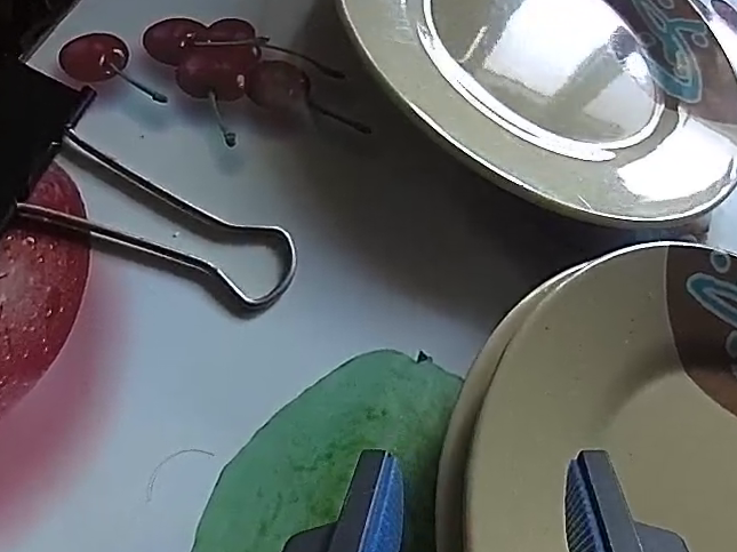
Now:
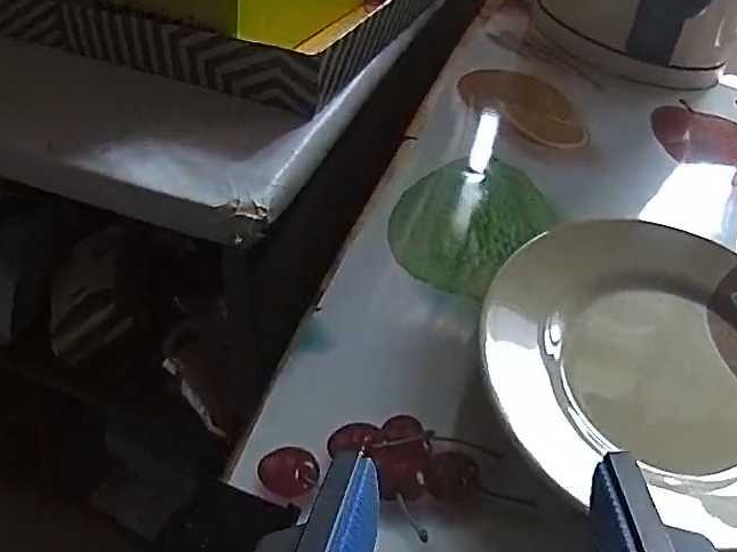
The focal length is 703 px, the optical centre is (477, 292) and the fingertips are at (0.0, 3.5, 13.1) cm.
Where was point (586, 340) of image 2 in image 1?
out of view
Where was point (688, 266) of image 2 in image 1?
out of view
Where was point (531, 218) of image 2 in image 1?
out of view
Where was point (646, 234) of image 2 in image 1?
out of view
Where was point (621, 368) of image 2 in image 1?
[493, 20]
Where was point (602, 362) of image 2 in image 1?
[474, 10]
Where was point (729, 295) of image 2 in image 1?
out of view
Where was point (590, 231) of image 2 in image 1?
out of view
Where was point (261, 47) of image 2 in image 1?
out of view
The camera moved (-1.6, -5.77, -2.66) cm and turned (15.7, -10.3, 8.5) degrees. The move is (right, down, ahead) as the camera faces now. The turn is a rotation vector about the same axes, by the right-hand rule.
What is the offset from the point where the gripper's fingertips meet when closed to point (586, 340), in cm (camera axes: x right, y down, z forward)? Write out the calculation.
Match in image 1: out of view, so can't triangulate
Depth: about 25.8 cm
Right of the camera = (x - centre x) * depth / focal length = (586 - 477) * 25.8 / 703 = 4.0 cm
Down from the camera = (y - centre y) * depth / focal length = (340 - 292) * 25.8 / 703 = 1.8 cm
From the fingertips = (right, down, depth) - fingertips = (4.0, 1.8, 25.8) - (0.0, 3.5, 13.1) = (4.0, -1.7, 12.7) cm
Between the fingers? no
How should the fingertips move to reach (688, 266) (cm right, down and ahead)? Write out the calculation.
Match in image 1: out of view, so can't triangulate
Depth: about 28.8 cm
Right of the camera: about 8.9 cm
Down from the camera: about -1.1 cm
From the fingertips = (right, down, depth) - fingertips = (8.9, -1.1, 28.8) - (0.0, 3.5, 13.1) = (8.9, -4.6, 15.7) cm
Between the fingers? no
